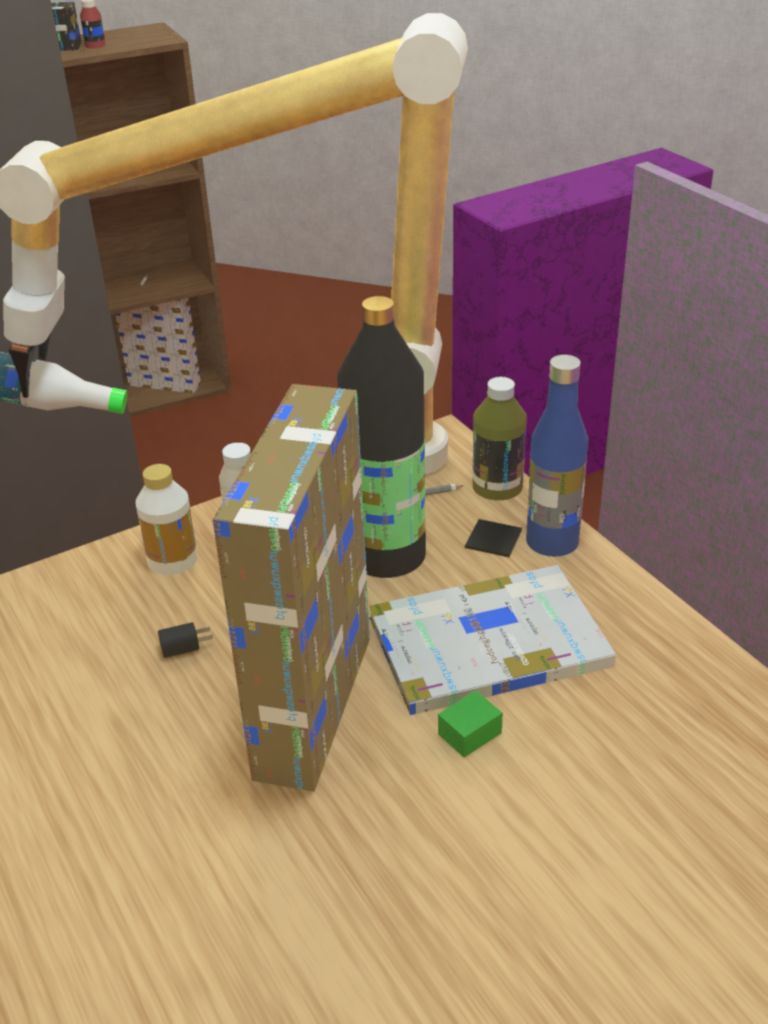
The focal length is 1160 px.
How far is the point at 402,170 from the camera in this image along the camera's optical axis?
1.225 m

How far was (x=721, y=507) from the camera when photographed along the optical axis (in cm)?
158.2

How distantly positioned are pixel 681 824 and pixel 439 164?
69.4 centimetres

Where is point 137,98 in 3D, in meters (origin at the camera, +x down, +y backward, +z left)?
(-1.056, -2.971, 0.630)

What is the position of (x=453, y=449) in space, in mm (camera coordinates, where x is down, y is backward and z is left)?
(-79, -1477, -88)

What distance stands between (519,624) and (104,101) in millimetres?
2262

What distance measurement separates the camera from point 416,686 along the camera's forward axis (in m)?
1.123

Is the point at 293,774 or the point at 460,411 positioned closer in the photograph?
the point at 293,774

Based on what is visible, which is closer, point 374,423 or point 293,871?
point 293,871

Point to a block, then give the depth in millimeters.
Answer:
[470, 723], 1068 millimeters

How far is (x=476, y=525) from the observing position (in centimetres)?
134.2

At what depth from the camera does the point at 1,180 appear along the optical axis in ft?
4.160

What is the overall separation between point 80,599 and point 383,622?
1.107 feet

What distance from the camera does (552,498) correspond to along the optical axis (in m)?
1.252

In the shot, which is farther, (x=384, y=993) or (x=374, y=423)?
(x=374, y=423)

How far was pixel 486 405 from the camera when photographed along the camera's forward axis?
52.53 inches

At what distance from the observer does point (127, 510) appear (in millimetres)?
2574

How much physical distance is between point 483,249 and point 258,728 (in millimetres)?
1664
